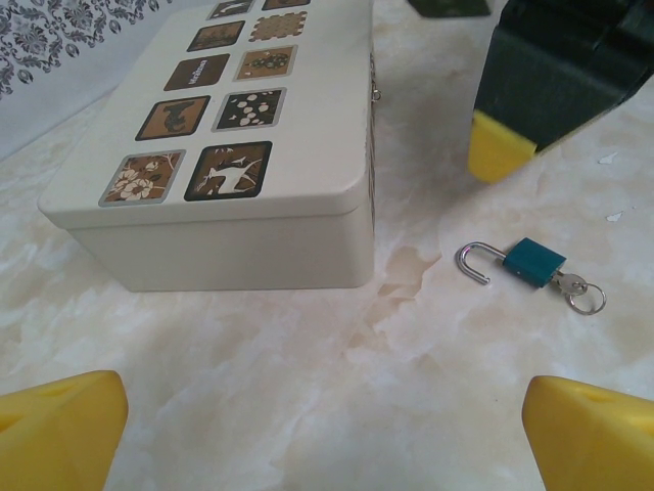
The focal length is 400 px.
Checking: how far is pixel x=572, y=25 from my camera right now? The depth is 15.6 centimeters.
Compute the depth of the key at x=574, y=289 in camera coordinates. Approximately 21.3 centimeters.
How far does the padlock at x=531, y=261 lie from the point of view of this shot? Roughly 21.8 centimeters from the viewpoint.
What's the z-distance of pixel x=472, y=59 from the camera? Estimated at 37.0 centimeters.
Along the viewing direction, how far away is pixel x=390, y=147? 31.5 centimeters, roughly.
